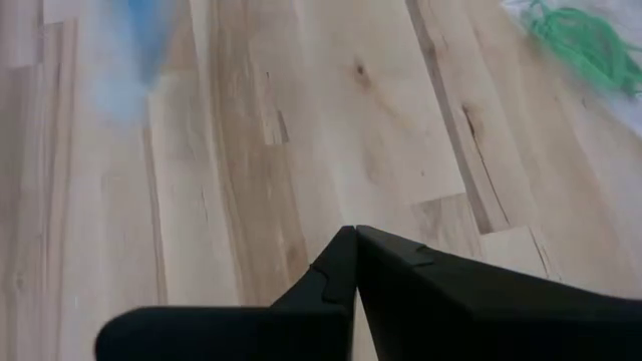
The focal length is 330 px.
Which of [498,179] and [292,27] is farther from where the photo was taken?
[292,27]

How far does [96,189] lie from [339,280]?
25.1 cm

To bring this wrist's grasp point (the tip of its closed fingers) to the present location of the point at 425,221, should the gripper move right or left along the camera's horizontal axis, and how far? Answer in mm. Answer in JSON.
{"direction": "right", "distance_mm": 61}

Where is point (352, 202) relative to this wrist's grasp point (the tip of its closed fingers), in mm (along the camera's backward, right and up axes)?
(-123, 11, 5)

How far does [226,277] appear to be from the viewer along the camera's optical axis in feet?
0.74

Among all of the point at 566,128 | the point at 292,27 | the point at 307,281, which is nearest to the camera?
the point at 307,281

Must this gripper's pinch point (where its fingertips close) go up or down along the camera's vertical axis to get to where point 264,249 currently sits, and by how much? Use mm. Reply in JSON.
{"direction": "down", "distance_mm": 28}

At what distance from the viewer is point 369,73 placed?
9.96 inches

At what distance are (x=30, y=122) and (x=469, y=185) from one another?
0.35 m

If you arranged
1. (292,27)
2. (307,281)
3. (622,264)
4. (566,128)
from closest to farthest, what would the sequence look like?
(307,281)
(622,264)
(566,128)
(292,27)

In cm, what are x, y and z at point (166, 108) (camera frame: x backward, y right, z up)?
(-25.8, -12.5, 5.9)

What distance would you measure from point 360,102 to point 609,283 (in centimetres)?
20.5

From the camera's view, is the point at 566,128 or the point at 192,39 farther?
the point at 192,39

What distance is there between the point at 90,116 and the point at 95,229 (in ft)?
0.30

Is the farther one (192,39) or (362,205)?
(192,39)

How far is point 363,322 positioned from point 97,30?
0.32 m

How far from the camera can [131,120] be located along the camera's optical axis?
257mm

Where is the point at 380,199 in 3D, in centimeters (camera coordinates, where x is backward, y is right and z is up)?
(-23.1, 4.1, -1.2)

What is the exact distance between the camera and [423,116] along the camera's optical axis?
242 mm

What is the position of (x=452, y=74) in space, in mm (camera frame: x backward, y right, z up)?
(-248, 100, 83)

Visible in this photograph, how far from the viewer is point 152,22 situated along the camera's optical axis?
10.91 inches

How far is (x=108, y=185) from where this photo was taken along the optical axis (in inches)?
9.67

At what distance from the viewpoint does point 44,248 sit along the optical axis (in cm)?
23.7

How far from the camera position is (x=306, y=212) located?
0.23m

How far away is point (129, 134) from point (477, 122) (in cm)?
26.6

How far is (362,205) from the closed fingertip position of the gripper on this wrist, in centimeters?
12.3

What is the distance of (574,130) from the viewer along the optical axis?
0.23 metres
